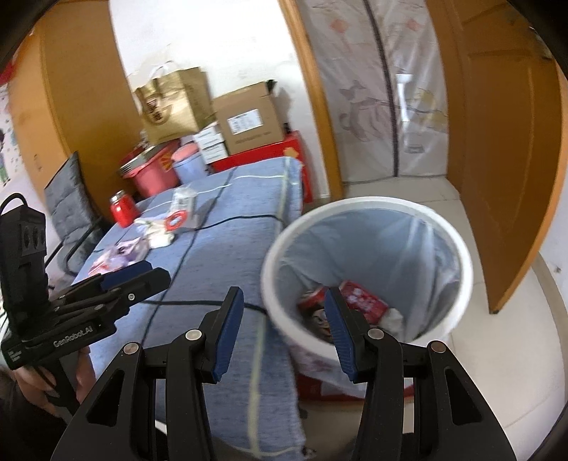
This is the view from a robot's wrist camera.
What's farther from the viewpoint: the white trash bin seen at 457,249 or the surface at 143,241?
The surface at 143,241.
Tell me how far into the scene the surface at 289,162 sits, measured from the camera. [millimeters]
521 mm.
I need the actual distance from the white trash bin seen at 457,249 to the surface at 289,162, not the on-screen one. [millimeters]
428 mm.
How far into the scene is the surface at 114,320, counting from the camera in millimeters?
101 mm.
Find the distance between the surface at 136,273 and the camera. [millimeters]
185 mm.
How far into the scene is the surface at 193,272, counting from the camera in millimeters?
289 mm.
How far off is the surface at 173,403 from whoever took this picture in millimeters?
42 mm.
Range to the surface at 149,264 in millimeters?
199 mm.
